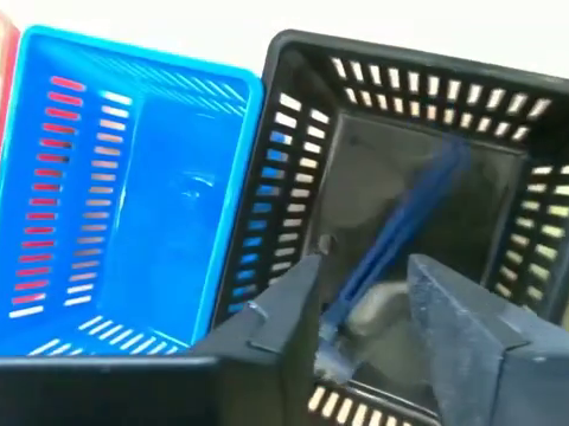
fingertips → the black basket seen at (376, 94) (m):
0.080
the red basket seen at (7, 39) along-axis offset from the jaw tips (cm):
10.7
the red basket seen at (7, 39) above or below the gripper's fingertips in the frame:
above
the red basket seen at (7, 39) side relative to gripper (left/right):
left
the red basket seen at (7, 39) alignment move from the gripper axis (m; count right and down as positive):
[-0.171, -0.070]
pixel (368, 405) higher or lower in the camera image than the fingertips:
lower
